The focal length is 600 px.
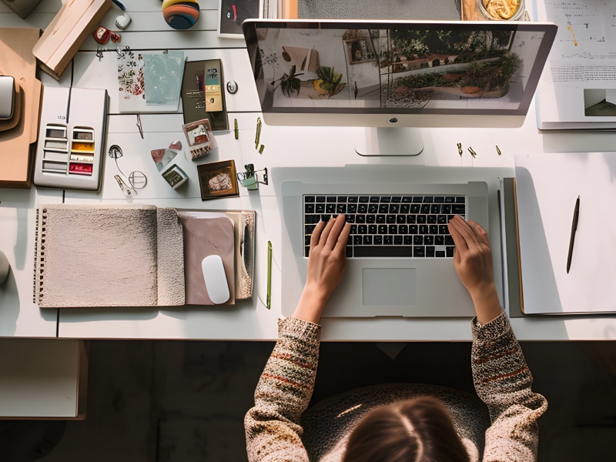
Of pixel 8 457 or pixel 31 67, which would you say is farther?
pixel 8 457

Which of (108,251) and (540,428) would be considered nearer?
(108,251)

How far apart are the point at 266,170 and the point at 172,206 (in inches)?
7.7

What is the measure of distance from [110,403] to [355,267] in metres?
1.08

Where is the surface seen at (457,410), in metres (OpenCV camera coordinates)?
(0.32, 0.38, 1.23)

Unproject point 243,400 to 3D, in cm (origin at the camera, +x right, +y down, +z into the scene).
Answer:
(-18, 49, 181)

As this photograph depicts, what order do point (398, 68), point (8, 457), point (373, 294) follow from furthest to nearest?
point (8, 457), point (373, 294), point (398, 68)

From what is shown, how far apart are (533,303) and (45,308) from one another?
92 cm

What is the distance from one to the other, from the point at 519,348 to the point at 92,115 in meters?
0.95

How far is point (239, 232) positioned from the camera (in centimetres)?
120

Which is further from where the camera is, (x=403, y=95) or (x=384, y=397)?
(x=384, y=397)

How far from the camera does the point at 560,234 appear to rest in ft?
3.66

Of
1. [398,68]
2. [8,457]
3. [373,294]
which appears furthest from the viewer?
[8,457]

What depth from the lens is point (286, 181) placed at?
121cm

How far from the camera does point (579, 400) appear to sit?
169cm

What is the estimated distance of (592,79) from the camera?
3.87 feet

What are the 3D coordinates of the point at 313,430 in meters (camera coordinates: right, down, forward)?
(0.01, 0.41, 1.25)

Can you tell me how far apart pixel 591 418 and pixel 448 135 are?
103 cm

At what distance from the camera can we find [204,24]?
1.30 metres

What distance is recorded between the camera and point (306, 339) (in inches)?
43.5

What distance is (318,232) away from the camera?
1.15m

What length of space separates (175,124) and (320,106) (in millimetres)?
326

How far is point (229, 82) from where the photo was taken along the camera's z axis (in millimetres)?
1267
